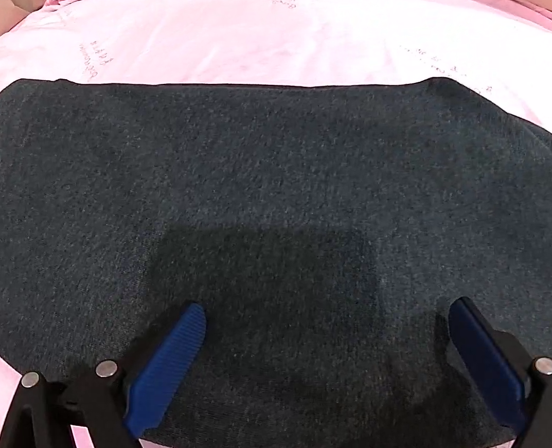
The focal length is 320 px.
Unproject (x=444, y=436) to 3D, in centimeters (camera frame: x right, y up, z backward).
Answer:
(6.1, -8.4, -9.0)

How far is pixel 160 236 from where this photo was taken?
13.4 centimetres

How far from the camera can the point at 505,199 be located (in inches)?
5.49

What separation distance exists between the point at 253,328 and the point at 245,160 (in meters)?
0.081

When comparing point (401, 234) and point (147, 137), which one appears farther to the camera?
point (147, 137)

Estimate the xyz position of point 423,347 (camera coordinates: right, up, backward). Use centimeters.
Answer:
(5.7, -5.0, -10.9)

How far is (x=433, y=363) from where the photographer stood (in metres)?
0.105

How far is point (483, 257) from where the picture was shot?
126 millimetres

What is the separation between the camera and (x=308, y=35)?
245mm

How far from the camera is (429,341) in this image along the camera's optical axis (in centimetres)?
11.0

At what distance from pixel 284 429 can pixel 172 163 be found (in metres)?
0.129

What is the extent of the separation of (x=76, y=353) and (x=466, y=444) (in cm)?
16.1

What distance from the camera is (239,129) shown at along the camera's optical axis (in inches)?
6.46

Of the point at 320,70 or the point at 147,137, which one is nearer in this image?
the point at 147,137

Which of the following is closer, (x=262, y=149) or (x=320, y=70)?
(x=262, y=149)

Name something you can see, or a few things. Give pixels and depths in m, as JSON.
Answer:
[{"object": "pants", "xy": [276, 227], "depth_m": 0.137}, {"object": "pink bed", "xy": [327, 26], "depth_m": 0.254}]

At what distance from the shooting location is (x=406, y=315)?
0.380 feet

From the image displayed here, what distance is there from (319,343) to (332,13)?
1.004 feet
